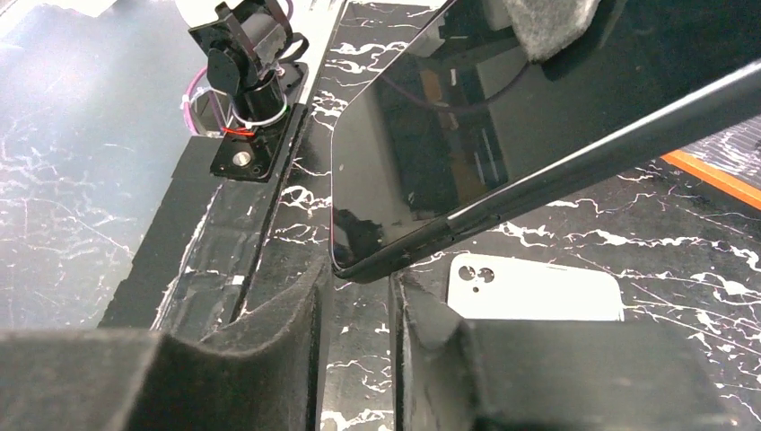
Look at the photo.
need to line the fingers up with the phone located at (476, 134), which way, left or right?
Right.
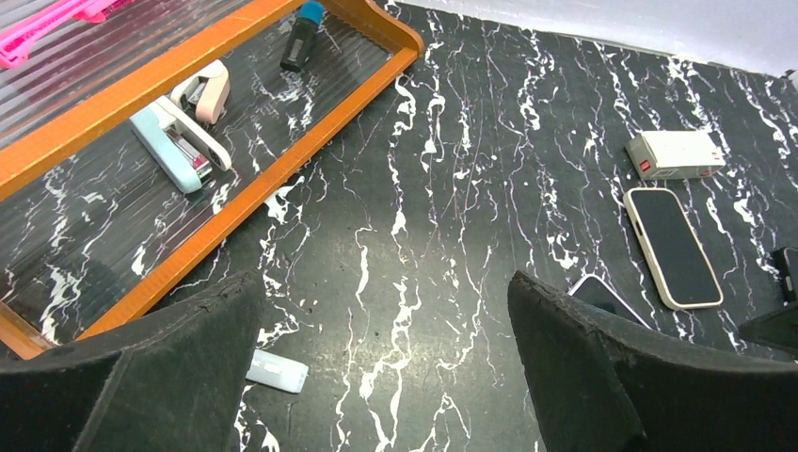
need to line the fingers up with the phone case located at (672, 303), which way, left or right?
Right.
